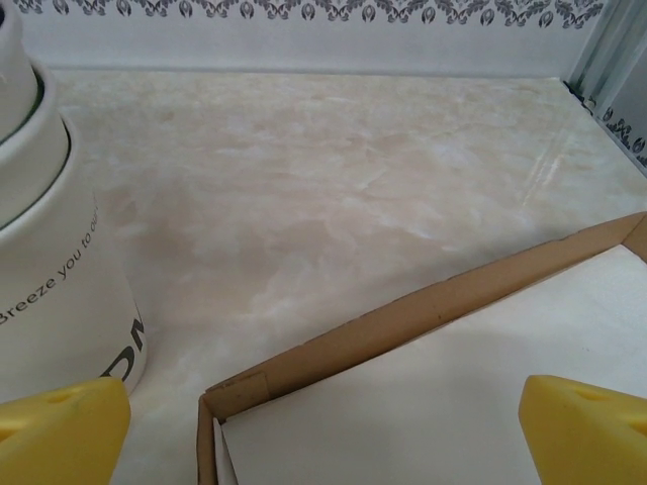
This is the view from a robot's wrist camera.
When the surface at (258, 317) and the surface at (333, 104) are compared by camera distance, the farther is the surface at (333, 104).
The surface at (169, 461) and the surface at (532, 189) sit about 27.5 cm from each other.
Measured point to point, the surface at (333, 104) and the surface at (229, 356) are 24.8 cm apart.
In the comparison between the surface at (532, 189) and the surface at (558, 408), the closer to the camera is the surface at (558, 408).
